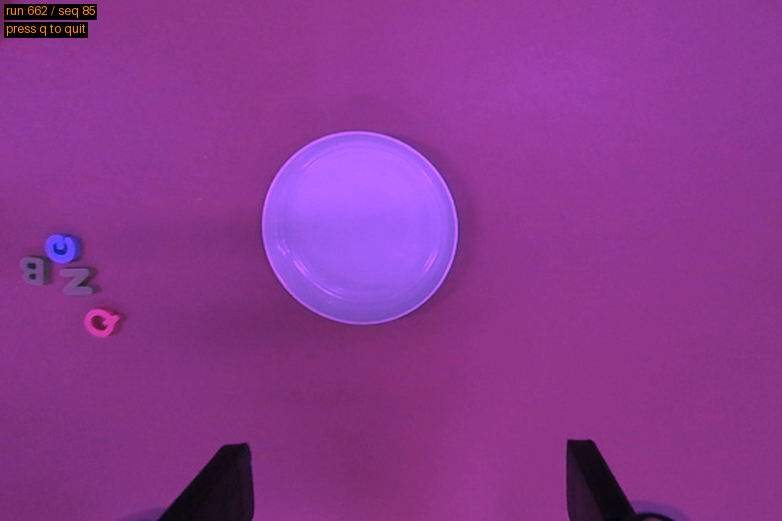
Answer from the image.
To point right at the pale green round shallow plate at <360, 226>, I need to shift 7.3 centimeters to the left and 4.5 centimeters up.
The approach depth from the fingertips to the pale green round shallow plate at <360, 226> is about 40.4 centimeters.
